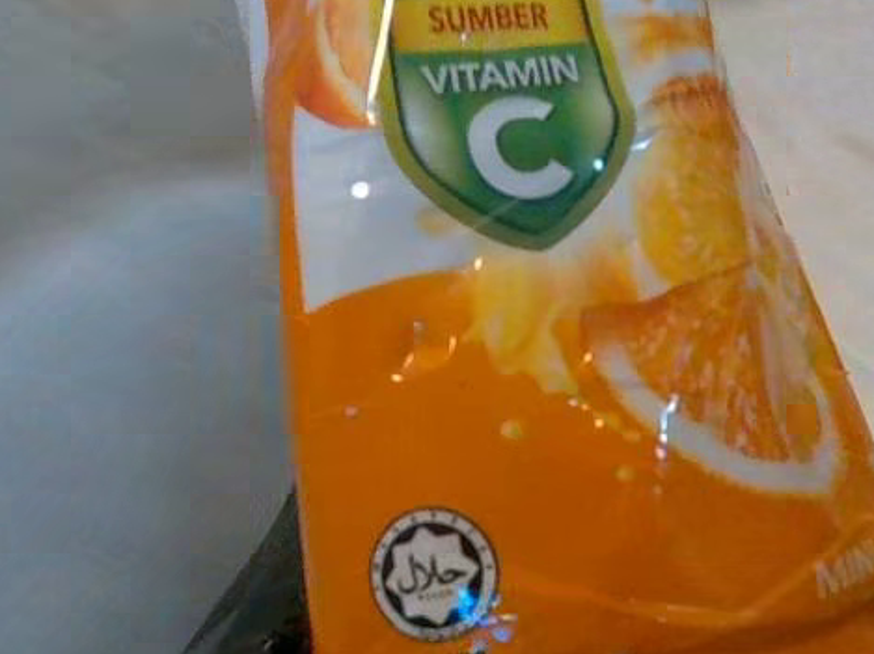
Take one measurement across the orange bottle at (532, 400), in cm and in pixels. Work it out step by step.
True size ~ 4.8 cm
Edges: (293, 422), (844, 373)
Size in pixels = sqrt((844 - 293)**2 + (422 - 373)**2) = 553 px
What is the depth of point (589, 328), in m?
0.06
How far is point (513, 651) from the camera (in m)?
0.06
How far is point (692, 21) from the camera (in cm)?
7.0
